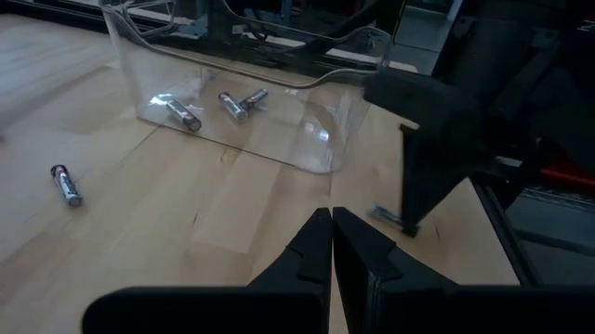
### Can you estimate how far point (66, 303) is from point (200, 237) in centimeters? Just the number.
8.0

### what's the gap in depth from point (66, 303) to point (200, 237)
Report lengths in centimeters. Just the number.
4.9

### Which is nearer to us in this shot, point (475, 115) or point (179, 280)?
point (475, 115)

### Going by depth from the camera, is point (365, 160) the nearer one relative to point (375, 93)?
Nope.

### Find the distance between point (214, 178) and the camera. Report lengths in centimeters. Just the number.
26.5

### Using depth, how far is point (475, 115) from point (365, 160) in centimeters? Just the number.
17.5

